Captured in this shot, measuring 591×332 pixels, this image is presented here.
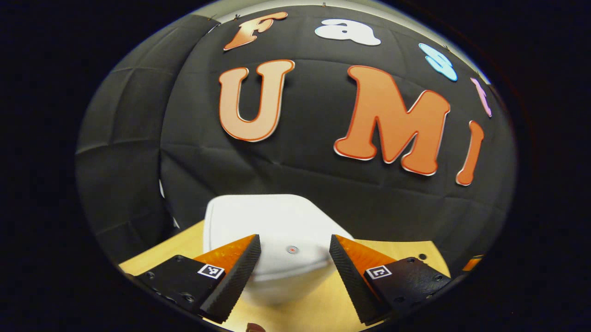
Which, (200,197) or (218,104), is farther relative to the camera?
(200,197)

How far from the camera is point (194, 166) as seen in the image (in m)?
0.623

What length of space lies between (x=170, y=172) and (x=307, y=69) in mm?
896

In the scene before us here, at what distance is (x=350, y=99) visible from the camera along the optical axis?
0.384 meters

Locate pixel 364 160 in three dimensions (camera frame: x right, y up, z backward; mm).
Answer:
(214, 31, -429)

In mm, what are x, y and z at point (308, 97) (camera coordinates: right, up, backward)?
(39, 258, -416)

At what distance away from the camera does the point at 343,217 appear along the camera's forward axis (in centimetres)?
51.9

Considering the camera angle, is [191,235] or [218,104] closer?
[191,235]

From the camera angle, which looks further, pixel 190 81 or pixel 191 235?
pixel 190 81

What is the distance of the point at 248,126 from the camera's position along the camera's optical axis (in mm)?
488

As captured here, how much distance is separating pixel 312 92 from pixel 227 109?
13.18 inches

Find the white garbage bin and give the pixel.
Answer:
[277,230]

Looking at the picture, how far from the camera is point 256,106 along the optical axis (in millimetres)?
470

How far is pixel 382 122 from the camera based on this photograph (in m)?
0.373

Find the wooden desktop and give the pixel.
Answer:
[318, 309]

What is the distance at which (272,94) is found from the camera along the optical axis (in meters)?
0.433

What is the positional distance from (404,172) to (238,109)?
64.8cm

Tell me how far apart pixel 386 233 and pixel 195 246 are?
2.428 feet

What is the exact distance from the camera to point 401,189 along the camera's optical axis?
41.8 cm
